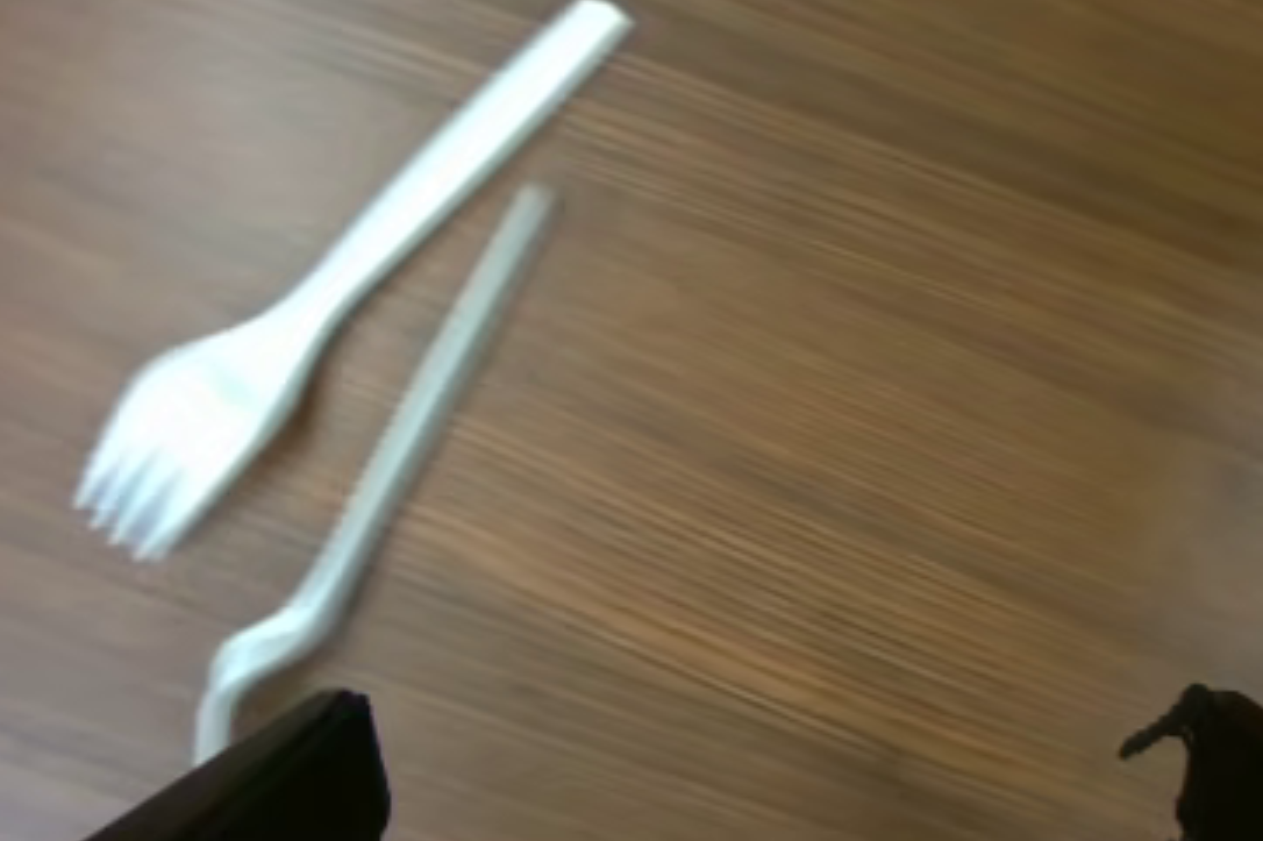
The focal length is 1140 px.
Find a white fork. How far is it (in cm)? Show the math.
Pixel: (211, 396)
Endpoints: (99, 524), (502, 66)
Size in pixels = √((502 - 99)² + (524 - 66)²) = 610 px
Actual size ≈ 14.2 cm
Depth = focal length × actual size / size in pixels = 1140 × 14.2 / 610 = 26.5 cm
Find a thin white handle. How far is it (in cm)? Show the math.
Pixel: (483, 134)
Endpoints: (305, 311), (611, 5)
Size in pixels = √((611 - 305)² + (311 - 5)²) = 433 px
Actual size ≈ 10.2 cm
Depth = focal length × actual size / size in pixels = 1140 × 10.2 / 433 = 26.9 cm
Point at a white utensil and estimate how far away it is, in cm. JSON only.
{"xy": [294, 626], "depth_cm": 25.9}
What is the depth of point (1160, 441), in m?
0.28
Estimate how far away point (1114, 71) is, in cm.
28.5
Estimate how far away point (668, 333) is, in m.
0.27
